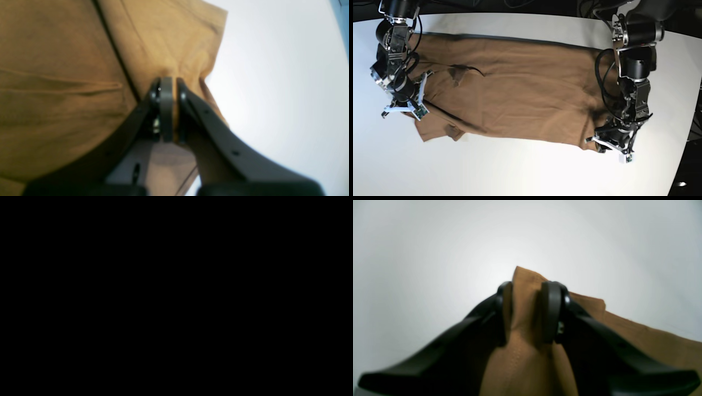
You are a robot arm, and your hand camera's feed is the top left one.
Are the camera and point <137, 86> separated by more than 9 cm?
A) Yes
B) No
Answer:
A
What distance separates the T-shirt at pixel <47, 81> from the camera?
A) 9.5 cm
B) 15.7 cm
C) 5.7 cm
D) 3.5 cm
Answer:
A
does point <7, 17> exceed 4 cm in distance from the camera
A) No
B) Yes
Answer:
B
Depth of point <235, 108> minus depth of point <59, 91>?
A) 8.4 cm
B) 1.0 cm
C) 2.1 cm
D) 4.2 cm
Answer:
A
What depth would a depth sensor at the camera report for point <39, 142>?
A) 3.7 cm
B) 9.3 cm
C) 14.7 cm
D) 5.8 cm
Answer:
B
